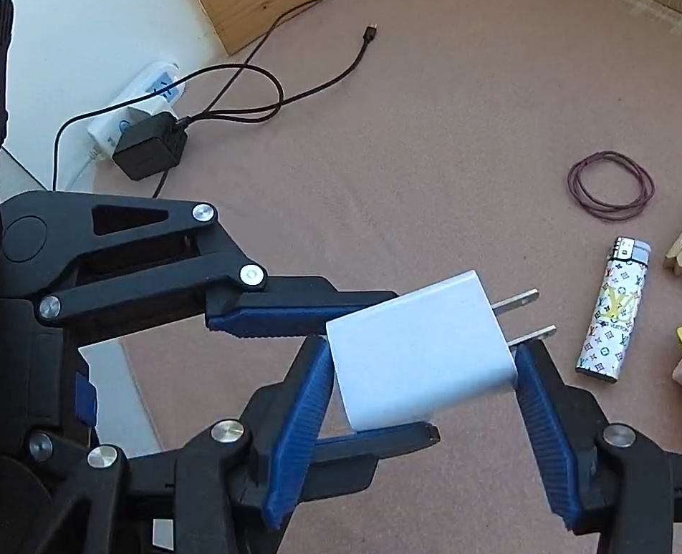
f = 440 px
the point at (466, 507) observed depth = 189 millimeters
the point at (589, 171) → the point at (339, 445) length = 236 millimeters
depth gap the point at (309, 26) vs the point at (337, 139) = 110 millimeters
